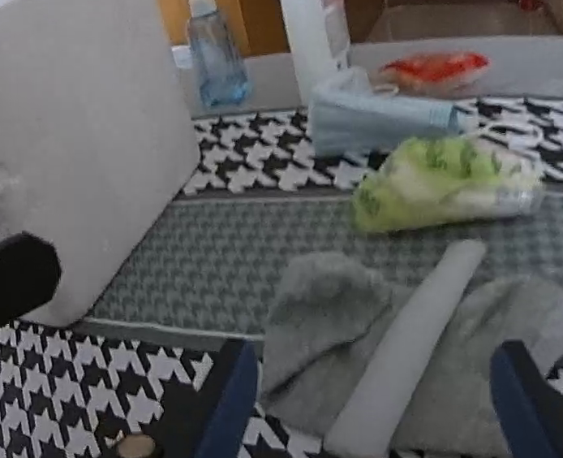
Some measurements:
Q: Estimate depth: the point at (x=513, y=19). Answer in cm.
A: 284.6 cm
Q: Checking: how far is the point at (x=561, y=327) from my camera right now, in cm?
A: 16.5 cm
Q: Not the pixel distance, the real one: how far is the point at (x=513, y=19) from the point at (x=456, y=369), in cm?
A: 336.9 cm
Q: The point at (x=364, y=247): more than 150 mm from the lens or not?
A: yes
